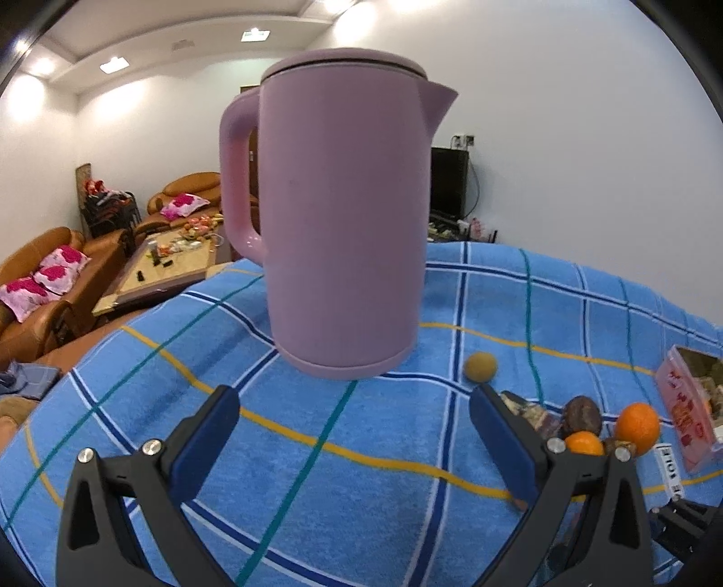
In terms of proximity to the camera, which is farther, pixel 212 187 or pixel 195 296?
pixel 212 187

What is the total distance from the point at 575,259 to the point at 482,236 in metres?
0.542

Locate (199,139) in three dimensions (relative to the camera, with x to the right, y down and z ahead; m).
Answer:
(-2.171, -2.384, 2.908)

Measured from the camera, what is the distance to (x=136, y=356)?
0.175 m

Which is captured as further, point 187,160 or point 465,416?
point 187,160

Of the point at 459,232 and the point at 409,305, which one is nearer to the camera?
the point at 409,305

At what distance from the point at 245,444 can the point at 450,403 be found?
143 mm

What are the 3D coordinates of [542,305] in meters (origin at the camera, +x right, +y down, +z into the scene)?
(0.204, -0.004, 0.248)

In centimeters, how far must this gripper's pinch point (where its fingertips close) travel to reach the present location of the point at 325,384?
8.1

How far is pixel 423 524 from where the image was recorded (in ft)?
0.354

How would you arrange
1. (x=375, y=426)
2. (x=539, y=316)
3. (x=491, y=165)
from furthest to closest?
(x=491, y=165)
(x=539, y=316)
(x=375, y=426)

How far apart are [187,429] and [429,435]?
14.0 cm

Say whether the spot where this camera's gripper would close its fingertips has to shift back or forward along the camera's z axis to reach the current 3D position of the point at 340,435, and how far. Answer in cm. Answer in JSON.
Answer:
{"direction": "forward", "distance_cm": 3.3}

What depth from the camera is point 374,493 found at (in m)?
0.127

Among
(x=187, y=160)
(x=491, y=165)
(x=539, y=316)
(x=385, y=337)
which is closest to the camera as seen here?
(x=385, y=337)

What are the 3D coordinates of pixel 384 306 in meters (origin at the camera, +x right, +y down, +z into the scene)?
(0.021, -0.001, 0.191)

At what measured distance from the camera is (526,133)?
1045 mm

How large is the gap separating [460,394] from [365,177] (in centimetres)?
16.2

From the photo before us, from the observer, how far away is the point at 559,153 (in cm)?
93.3

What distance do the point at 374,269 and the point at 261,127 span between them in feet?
0.398

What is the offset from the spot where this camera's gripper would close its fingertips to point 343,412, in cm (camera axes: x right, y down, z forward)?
(-0.7, 3.6, 5.1)

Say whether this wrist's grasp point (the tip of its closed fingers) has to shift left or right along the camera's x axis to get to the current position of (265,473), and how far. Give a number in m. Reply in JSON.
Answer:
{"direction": "left", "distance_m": 0.052}

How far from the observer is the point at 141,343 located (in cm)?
18.8

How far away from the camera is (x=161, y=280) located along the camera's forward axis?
1.102 m

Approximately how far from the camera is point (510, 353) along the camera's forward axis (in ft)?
0.738

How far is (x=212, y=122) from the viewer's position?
2877 mm

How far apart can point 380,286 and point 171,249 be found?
1743mm
